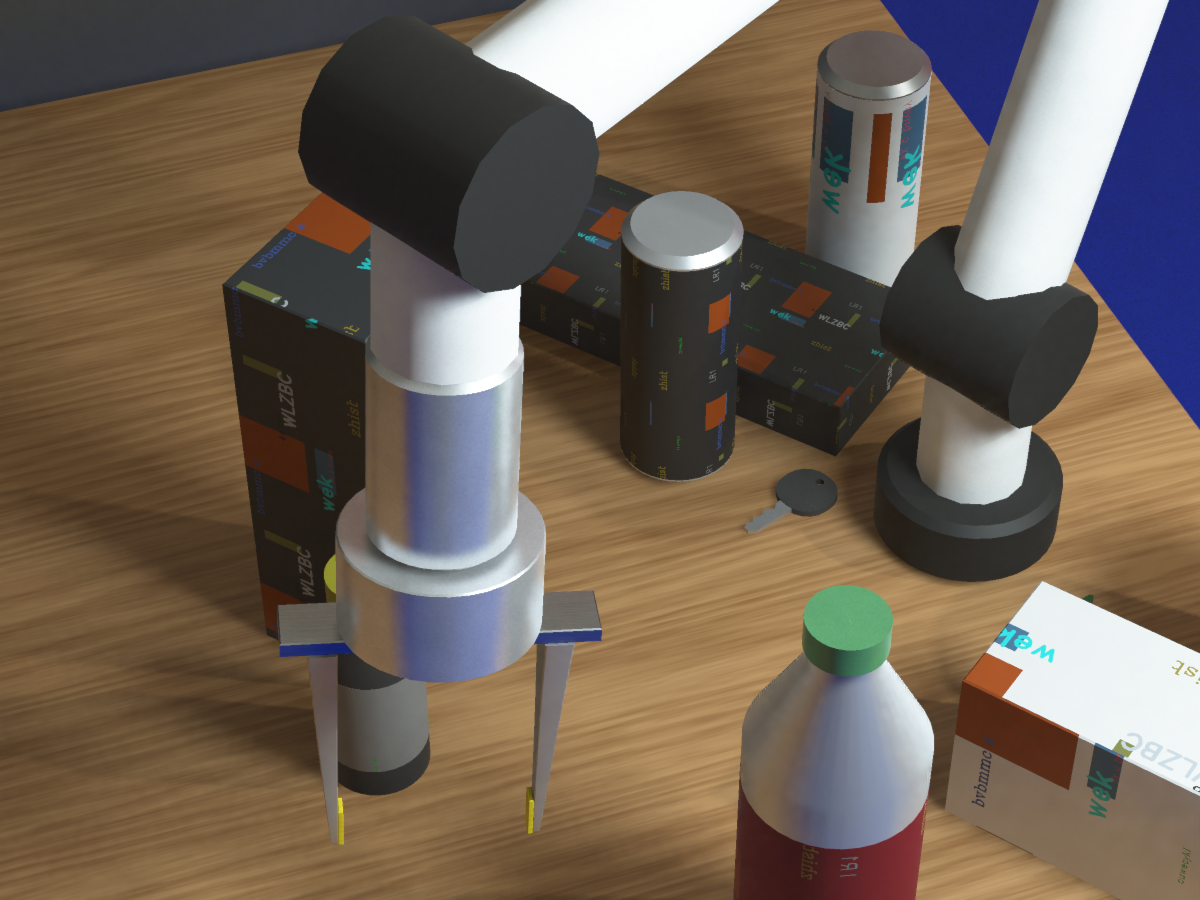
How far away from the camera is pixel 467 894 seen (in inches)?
42.76

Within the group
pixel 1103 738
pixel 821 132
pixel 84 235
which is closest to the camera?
pixel 1103 738

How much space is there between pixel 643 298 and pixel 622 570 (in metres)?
0.12

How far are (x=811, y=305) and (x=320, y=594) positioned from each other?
11.65 inches

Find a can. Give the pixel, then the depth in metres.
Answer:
(867,153), 1.273 metres

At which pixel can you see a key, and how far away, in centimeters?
[798,498], 124.4 centimeters

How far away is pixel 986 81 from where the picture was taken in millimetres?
2810

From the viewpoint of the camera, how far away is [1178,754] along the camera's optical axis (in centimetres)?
103.3

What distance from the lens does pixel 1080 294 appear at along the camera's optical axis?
1129 mm

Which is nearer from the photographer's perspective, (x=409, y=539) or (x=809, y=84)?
(x=409, y=539)

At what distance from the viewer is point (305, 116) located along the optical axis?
83.1 centimetres

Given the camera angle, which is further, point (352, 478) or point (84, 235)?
point (84, 235)

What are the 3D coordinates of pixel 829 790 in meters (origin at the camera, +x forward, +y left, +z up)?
(0.934, -0.078, -0.116)

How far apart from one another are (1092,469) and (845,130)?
0.19 metres

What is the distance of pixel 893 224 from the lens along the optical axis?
1.31 metres

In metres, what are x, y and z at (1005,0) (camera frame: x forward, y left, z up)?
(2.915, -0.433, 0.480)

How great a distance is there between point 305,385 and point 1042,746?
0.32m

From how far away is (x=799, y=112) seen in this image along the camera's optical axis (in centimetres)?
146.1

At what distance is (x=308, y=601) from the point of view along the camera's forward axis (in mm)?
1153
